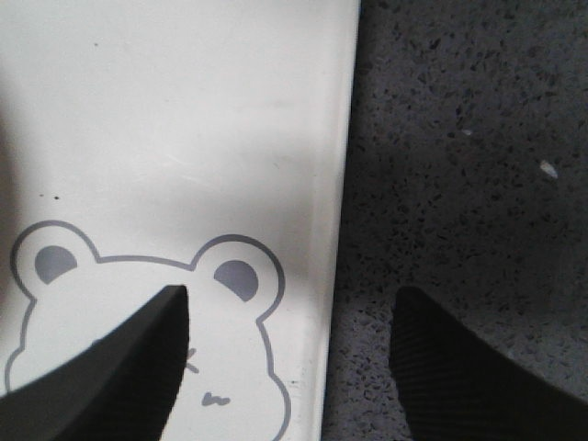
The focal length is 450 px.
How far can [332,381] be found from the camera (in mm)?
175

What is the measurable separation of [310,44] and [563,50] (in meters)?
0.082

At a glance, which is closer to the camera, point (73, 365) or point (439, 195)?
point (73, 365)

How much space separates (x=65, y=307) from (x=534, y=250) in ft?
0.569

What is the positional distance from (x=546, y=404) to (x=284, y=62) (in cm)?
12.5

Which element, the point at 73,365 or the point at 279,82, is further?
the point at 279,82

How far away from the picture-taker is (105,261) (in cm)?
17.2

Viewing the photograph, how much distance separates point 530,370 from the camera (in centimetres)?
16.8

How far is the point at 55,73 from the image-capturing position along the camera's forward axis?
0.539 feet

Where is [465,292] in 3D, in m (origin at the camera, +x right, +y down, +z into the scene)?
(0.062, 0.032, 0.166)

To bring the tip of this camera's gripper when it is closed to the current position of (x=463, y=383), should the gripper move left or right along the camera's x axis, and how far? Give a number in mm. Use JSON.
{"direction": "right", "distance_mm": 28}

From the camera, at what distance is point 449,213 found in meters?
0.162

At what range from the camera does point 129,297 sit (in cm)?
17.3

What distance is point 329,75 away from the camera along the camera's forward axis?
0.156 metres

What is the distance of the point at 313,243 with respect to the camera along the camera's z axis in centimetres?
16.5

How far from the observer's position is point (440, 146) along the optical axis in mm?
158

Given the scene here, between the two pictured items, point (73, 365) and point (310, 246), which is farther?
point (310, 246)

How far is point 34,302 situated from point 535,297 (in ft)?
0.609

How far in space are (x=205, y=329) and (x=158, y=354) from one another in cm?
8.4

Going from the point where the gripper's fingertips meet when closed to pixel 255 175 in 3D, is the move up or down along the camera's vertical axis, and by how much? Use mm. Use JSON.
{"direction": "up", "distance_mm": 41}

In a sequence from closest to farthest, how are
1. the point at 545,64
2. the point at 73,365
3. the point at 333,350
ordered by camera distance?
the point at 73,365 < the point at 545,64 < the point at 333,350

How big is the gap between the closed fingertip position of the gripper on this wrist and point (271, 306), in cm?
5.0

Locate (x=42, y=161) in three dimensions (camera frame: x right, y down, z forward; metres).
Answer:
(-0.092, -0.016, 0.169)

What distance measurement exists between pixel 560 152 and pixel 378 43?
0.071 metres

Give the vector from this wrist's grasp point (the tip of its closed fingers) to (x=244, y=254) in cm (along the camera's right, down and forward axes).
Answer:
(-1.8, -1.2, 4.7)

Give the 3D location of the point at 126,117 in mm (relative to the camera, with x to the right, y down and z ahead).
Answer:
(-60, -32, 164)

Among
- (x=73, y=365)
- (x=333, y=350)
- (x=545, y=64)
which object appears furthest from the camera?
(x=333, y=350)
